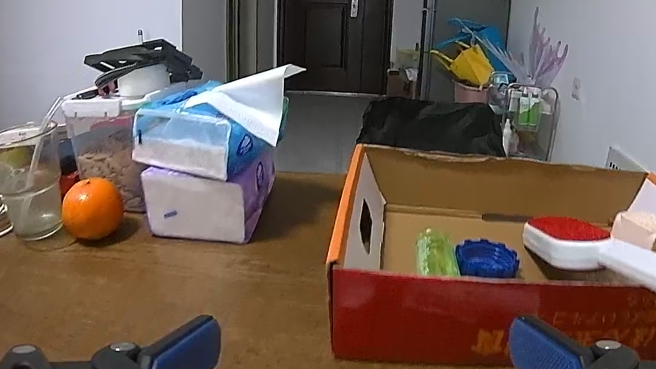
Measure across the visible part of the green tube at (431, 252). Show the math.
Physical size ≈ 3.2 cm
Opposite edges: (414, 254), (454, 251)
Apparent size = √((454 - 414)² + (254 - 251)²) = 40 px
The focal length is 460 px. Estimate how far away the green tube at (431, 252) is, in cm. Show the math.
Distance from the camera = focal length × physical size / apparent size = 460 × 3.2 / 40 = 36.8 cm
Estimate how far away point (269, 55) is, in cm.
424.0
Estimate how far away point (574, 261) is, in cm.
30.2
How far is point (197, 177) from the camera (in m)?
0.369
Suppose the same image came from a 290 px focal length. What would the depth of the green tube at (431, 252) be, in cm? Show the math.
Distance from the camera = focal length × physical size / apparent size = 290 × 3.2 / 40 = 23.2 cm
